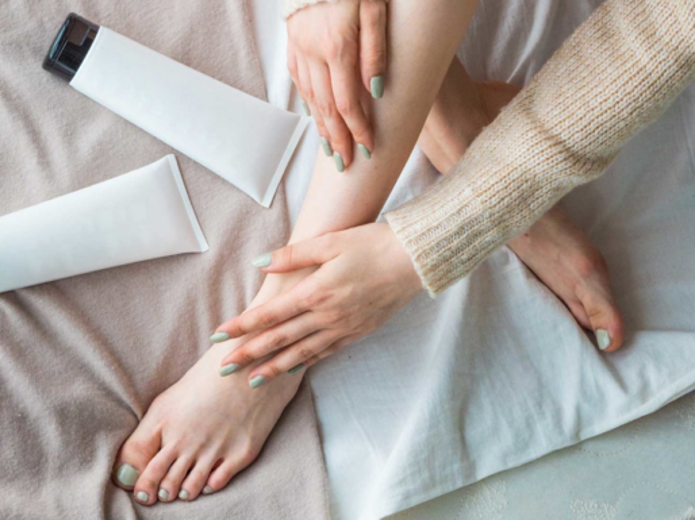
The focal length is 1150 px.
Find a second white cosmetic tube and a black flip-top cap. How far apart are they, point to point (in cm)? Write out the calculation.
Second white cosmetic tube: pixel (180, 106), depth ≈ 85.9 cm
Black flip-top cap: pixel (70, 46), depth ≈ 84.5 cm
Gap across the image ≈ 9.0 cm
Depth gap = 85.9 - 84.5 = 1.4 cm
Straight-line distance = √(gap across the image² + depth gap²) = √(9.0² + 1.4²) = 9.1 cm
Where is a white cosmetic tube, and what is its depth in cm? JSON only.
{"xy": [72, 234], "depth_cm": 81.9}
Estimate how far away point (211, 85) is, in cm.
87.0
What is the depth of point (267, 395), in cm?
83.3
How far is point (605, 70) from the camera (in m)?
0.758
